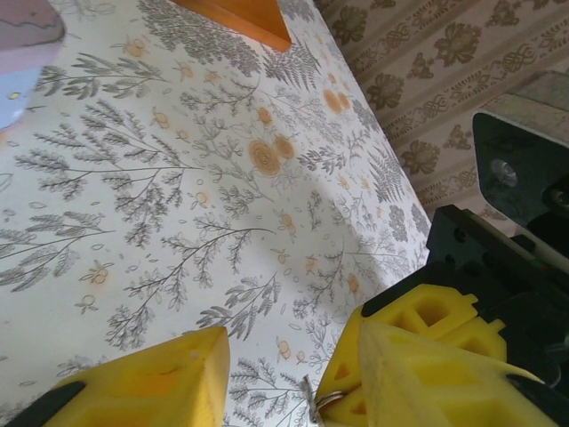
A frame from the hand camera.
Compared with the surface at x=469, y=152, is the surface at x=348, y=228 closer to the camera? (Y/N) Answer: Y.
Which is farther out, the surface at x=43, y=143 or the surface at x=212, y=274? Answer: The surface at x=212, y=274.
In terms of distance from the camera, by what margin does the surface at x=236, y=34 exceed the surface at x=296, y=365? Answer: Around 4.6 in.
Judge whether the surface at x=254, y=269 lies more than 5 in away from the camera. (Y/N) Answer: Y.
